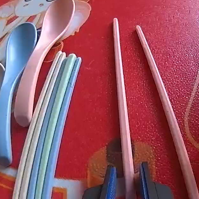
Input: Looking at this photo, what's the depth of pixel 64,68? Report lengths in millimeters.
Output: 168 mm.
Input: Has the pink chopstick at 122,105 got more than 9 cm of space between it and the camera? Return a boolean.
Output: True
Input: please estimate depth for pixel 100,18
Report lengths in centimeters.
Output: 20.2 cm.
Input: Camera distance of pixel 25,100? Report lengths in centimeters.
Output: 15.2 cm.
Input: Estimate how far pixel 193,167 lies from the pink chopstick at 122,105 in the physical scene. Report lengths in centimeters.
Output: 6.6 cm.
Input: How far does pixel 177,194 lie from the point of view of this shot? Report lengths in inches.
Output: 4.2 in.
